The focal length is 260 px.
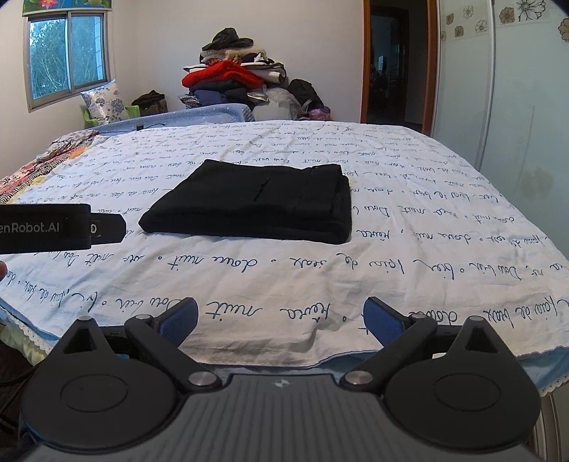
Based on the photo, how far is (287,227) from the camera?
1.042 ft

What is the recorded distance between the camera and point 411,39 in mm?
2809

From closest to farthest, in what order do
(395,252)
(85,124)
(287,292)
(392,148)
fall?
(287,292)
(395,252)
(392,148)
(85,124)

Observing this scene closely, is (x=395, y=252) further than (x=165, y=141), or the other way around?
(x=165, y=141)

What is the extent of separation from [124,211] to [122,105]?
254.0 centimetres

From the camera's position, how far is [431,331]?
7.8 centimetres

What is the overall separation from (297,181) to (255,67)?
217.1 centimetres

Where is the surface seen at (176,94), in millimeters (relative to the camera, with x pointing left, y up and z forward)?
(1243, 1712, 2631)

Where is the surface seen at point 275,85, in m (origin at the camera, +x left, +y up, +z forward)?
(0.064, 1.458, 2.219)

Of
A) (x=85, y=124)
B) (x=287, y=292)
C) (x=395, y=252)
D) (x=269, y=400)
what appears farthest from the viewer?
(x=85, y=124)

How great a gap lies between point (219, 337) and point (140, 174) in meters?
0.485

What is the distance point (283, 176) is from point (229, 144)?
32.5 cm

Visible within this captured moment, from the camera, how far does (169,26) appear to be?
2.102 metres

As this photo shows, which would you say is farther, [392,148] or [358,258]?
[392,148]

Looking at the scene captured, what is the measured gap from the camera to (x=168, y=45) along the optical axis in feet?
7.386

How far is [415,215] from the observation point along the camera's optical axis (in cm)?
34.6

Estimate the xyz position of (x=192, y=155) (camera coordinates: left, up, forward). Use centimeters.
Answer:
(21.5, 20.2, 59.5)

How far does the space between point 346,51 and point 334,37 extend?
197 millimetres

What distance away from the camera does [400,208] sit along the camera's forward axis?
36.0 cm

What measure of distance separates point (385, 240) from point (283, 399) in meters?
0.279

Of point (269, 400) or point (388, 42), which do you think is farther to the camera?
point (388, 42)

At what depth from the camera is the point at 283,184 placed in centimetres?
38.5

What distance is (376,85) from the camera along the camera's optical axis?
325.7 centimetres
